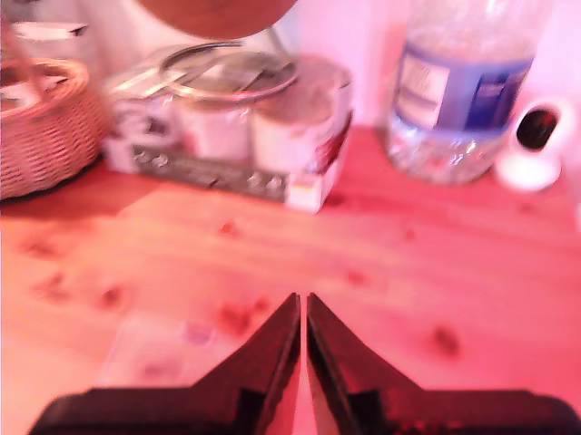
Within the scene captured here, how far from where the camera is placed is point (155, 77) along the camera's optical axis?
542mm

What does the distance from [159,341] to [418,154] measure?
395 millimetres

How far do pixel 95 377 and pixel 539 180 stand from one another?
0.567 meters

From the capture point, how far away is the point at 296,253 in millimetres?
465

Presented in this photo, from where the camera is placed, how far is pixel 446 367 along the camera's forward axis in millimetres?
359

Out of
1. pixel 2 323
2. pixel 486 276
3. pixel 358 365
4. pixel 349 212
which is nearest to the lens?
pixel 358 365

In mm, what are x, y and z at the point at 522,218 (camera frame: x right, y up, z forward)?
(283, 1, 517)

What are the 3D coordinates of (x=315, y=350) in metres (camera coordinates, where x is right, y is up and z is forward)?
(0.005, -0.033, 0.105)

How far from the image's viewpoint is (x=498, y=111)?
0.497 meters

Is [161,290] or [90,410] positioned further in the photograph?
[161,290]

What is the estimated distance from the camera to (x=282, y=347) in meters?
0.094

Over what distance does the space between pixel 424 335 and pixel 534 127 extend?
1.119 feet

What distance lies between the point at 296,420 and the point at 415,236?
0.257 m

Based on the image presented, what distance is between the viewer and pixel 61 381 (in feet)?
1.130

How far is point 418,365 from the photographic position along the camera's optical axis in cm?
36.0

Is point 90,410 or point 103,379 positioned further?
point 103,379

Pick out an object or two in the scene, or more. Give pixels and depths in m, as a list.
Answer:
- tins (244, 112): 0.490 m

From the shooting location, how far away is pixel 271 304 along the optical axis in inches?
16.09
